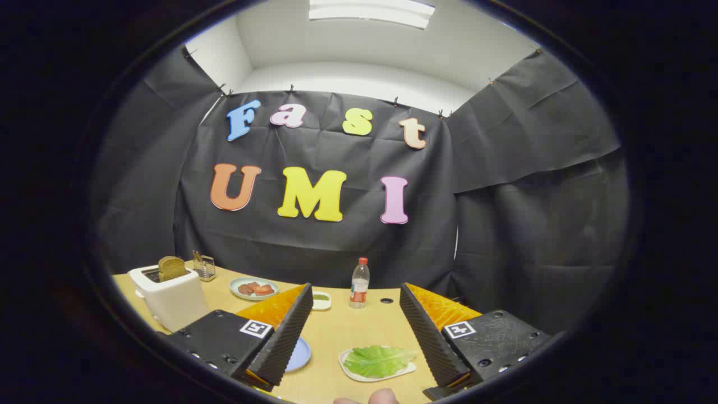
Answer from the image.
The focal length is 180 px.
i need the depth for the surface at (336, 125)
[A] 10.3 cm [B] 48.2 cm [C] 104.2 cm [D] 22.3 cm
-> C
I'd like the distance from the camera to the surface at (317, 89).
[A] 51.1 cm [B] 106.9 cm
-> B
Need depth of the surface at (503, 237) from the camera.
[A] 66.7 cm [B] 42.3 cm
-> A
